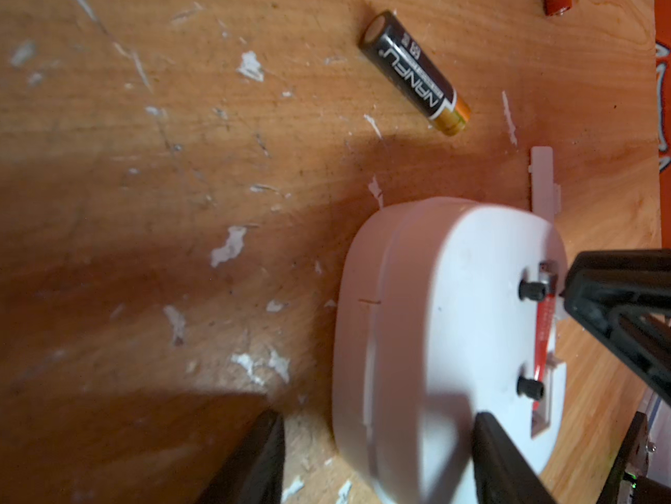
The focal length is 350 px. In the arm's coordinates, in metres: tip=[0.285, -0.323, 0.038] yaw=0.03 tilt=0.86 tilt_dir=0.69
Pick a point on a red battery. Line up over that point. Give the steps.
Red battery: at (544, 330)
Spot straight below the gripper: (381, 430)
Error right in the picture ≈ 0.058 m
Error up in the picture ≈ 0.019 m
Picture right, in the arm's axes = (cos(yaw), sin(yaw)) = (cos(0.03), sin(0.03)) = (1.000, 0.030)
Picture up, in the arm's axes = (-sin(yaw), cos(yaw)) = (-0.030, 1.000)
Move = error right × picture right + error up × picture up = 0.058 × (1.000, 0.030) + 0.019 × (-0.030, 1.000) = (0.057, 0.021) m
Target = tip + move = (0.285, -0.323) + (0.057, 0.021) = (0.342, -0.302) m
Length of the move = √(0.057² + 0.021²) = 0.061 m
Already lined up (within 0.02 m)? 0.061 ≥ 0.02, so no
